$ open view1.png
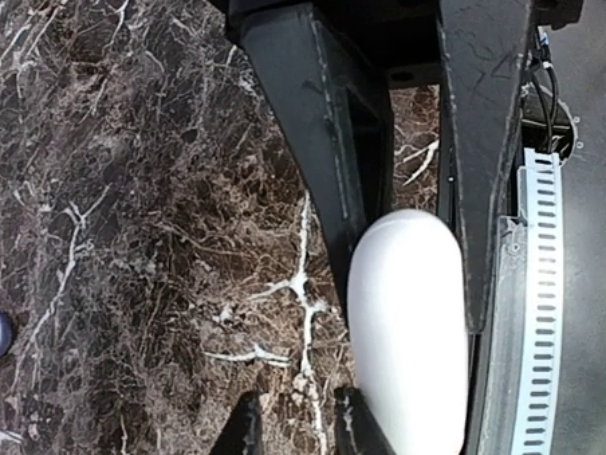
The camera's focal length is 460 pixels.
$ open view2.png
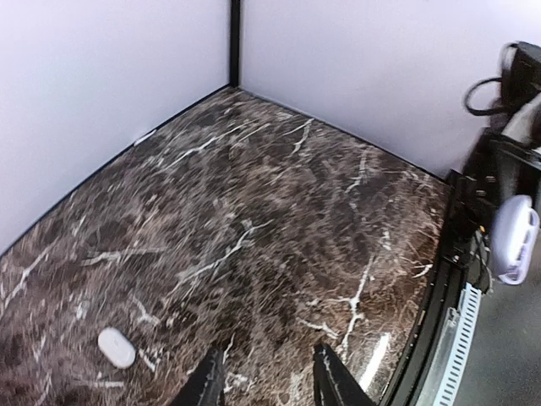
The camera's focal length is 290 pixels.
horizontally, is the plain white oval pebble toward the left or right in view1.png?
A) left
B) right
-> B
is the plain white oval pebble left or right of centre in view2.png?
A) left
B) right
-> A
